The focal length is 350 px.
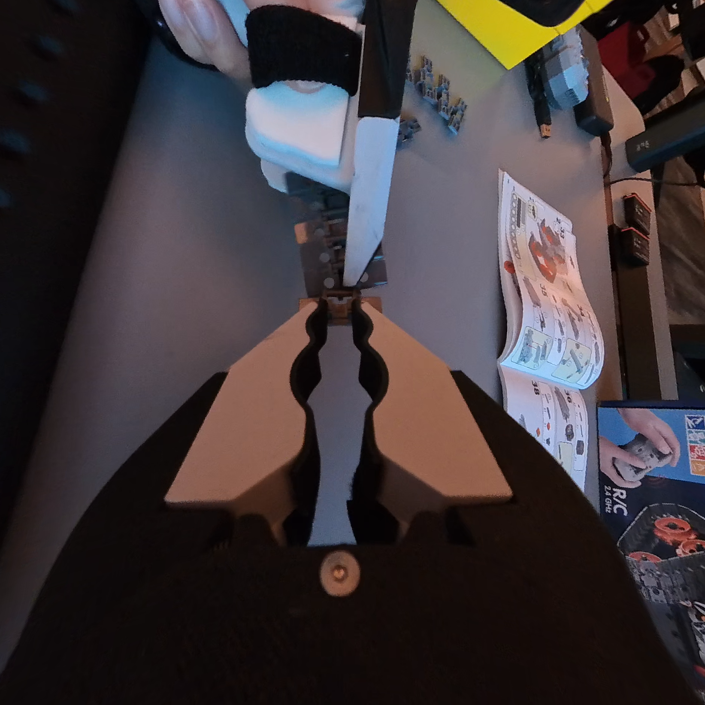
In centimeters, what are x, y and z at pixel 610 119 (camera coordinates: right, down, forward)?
(32.5, -29.7, 42.3)

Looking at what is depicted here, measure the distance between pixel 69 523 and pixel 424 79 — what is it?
1.131 feet

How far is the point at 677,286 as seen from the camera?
2864mm

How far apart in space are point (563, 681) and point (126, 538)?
2.57 inches

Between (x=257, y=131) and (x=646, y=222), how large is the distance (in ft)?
1.921

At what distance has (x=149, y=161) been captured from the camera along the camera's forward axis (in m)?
0.154

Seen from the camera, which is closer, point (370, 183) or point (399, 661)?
point (399, 661)

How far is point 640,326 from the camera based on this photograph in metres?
0.457

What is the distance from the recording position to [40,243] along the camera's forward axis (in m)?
0.116

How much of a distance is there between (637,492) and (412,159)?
0.345 metres

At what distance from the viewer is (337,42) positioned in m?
0.113

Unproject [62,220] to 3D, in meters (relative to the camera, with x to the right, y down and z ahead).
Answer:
(-0.106, -0.049, 0.121)

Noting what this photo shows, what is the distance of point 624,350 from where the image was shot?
42.5cm

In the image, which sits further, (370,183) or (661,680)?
(370,183)

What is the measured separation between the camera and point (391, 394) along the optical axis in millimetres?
88

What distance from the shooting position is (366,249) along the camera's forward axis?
5.59 inches

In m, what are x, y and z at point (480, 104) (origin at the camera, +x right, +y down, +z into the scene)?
(0.119, -0.234, 0.310)

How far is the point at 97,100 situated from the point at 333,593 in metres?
0.184

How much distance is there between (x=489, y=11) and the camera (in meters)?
0.290

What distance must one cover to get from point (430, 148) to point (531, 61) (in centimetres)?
22.3
